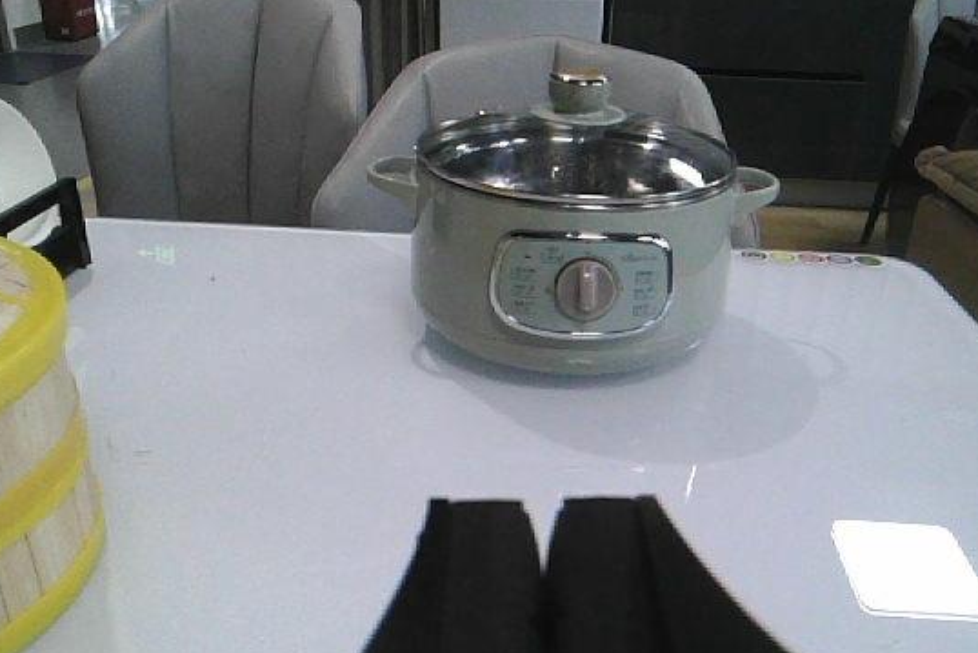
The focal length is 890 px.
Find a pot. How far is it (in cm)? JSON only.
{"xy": [569, 251], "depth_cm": 56.7}
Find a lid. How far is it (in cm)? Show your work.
Pixel: (638, 160)
Opposite edges: (418, 147), (734, 171)
Apparent span = √((734 - 418)² + (171 - 147)²) = 317 px
Real span ≈ 22.9 cm
Depth = focal length · real span / apparent span = 890 · 22.9 / 317 = 64.3 cm
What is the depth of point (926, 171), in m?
1.640
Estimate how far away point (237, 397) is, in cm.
60.3
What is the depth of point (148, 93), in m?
1.466
